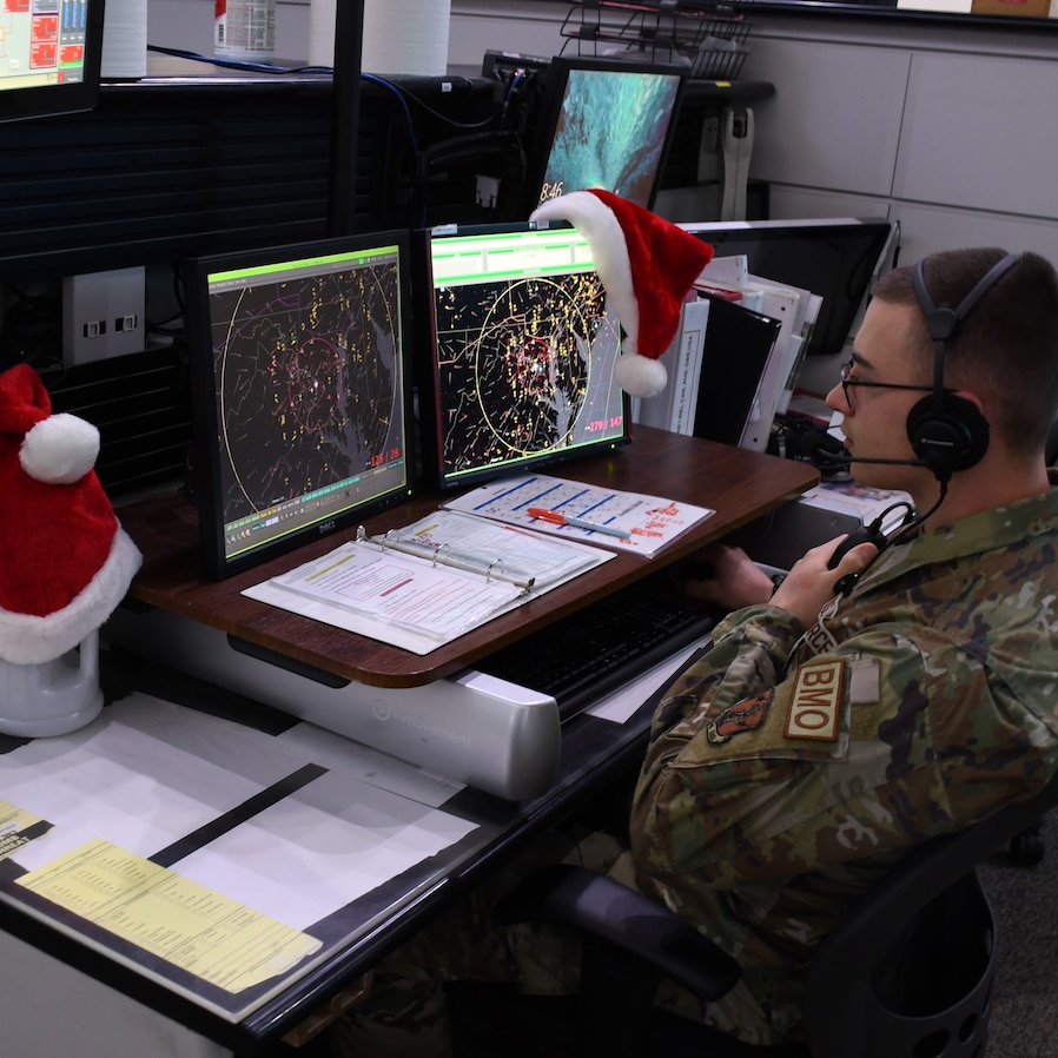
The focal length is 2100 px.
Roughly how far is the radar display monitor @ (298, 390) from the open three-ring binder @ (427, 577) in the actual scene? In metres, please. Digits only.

0.23

